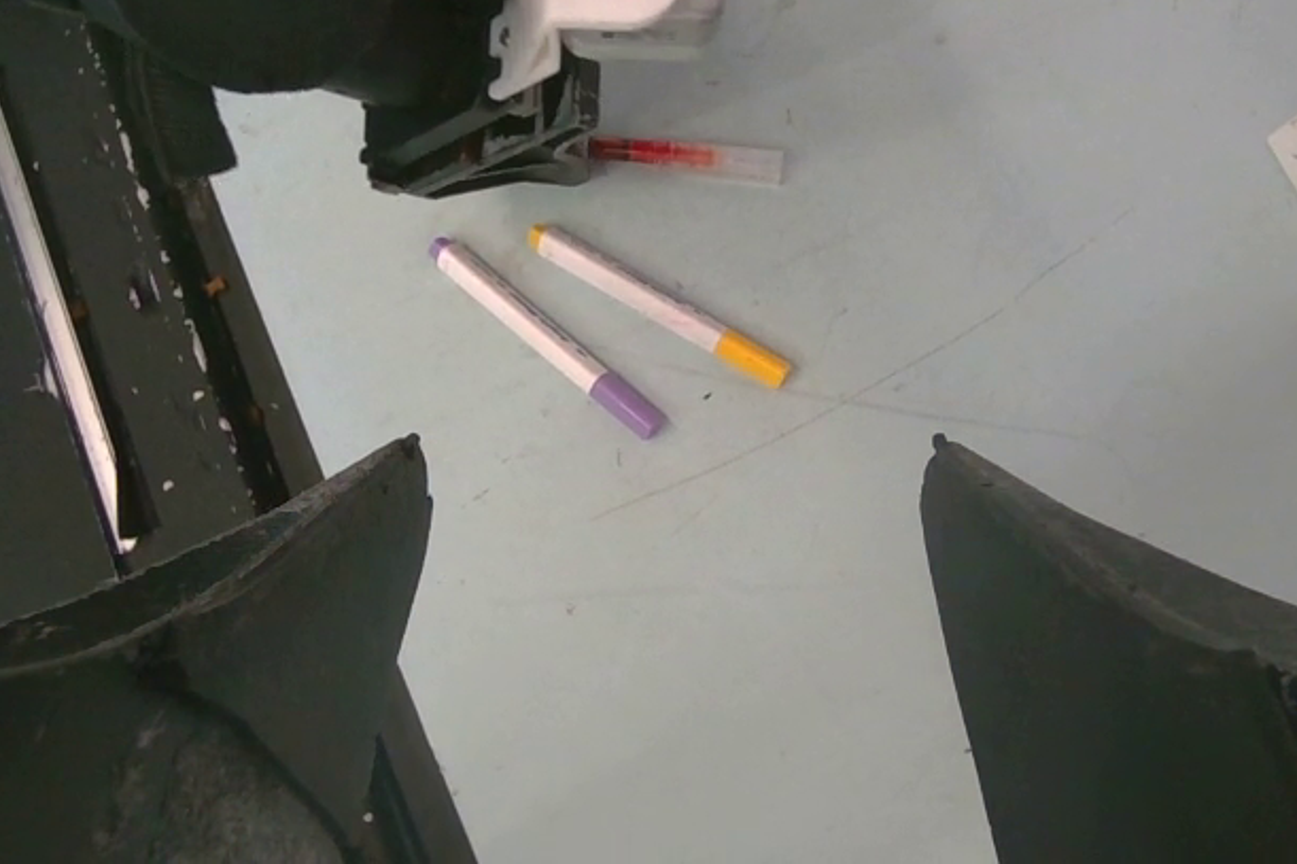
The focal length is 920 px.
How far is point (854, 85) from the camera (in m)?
0.40
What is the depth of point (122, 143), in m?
0.41
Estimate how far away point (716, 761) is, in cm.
35.4
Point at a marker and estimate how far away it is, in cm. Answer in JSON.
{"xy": [559, 349], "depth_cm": 37.5}
